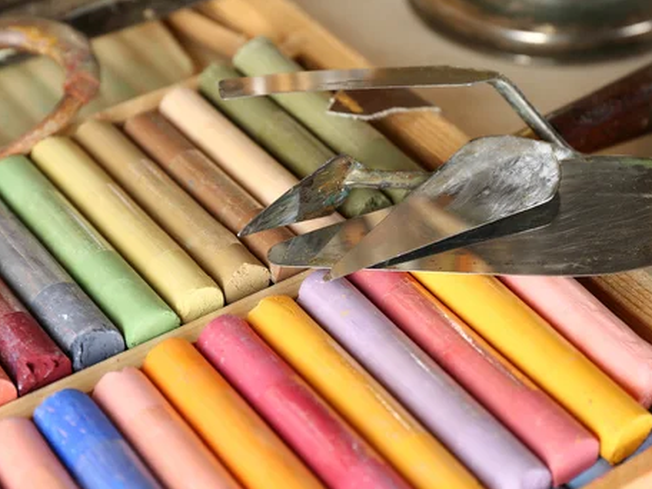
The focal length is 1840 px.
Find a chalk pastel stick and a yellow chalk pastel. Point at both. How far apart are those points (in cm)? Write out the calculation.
Chalk pastel stick: pixel (482, 373), depth: about 34.9 cm
Yellow chalk pastel: pixel (546, 359), depth: about 35.1 cm
Gap in the image plane: about 1.3 cm
Depth gap = 35.1 - 34.9 = 0.2 cm
Distance = sqrt(gap in the image plane^2 + depth gap^2) = sqrt(1.3^2 + 0.2^2) = 1.3 cm
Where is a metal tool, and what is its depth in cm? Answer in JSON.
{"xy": [561, 238], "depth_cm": 36.1}
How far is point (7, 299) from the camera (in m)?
0.372
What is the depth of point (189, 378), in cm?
35.1
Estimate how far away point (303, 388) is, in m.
0.348
